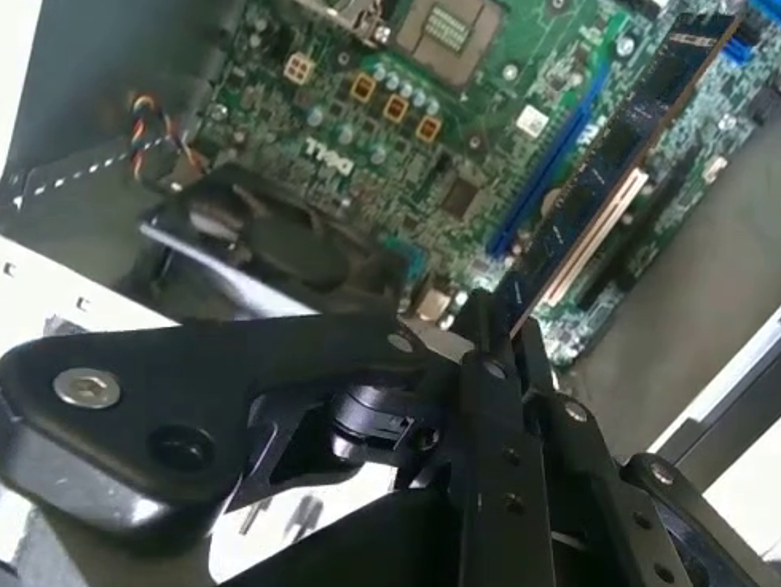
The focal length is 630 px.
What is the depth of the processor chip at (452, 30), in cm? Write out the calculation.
Real size ≈ 4.1 cm
Edges: (410, 5), (485, 50)
Apparent size = √((485 - 410)² + (50 - 5)²) = 87 px
Depth = focal length · real size / apparent size = 630 · 4.1 / 87 = 29.7 cm
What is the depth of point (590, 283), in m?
0.361
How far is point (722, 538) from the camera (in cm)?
10.1
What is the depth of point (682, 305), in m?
0.312
